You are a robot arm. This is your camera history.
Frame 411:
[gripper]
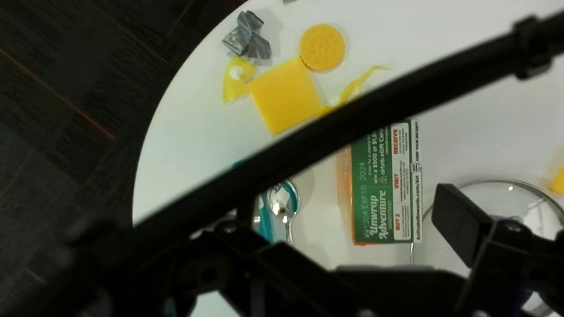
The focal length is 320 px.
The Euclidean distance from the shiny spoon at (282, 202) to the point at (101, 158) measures 102.5 centimetres.
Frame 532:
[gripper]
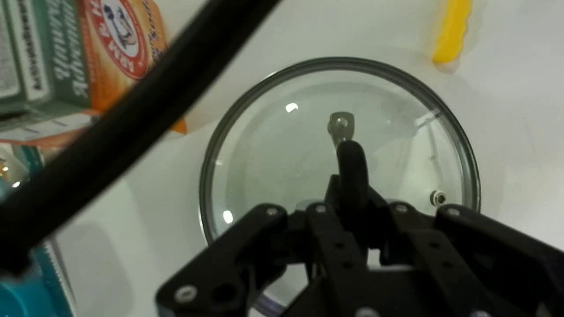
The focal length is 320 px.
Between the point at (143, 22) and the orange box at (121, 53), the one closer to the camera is the orange box at (121, 53).
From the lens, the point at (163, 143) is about 21.6 centimetres away.
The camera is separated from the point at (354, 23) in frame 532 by 21.3 centimetres.
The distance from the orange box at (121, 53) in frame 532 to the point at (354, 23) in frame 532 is 14.4 centimetres.
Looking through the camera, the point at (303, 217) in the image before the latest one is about 36.4 centimetres away.
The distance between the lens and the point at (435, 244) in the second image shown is 9.8 centimetres.
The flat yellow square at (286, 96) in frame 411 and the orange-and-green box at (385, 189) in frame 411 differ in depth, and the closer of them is the orange-and-green box.
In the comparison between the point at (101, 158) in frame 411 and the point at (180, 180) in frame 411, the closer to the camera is the point at (180, 180) in frame 411.
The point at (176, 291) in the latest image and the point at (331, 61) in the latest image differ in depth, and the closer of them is the point at (176, 291) in the latest image.
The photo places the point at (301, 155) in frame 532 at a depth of 20.9 centimetres.
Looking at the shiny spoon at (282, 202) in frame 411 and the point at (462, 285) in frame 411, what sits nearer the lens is the point at (462, 285) in frame 411.
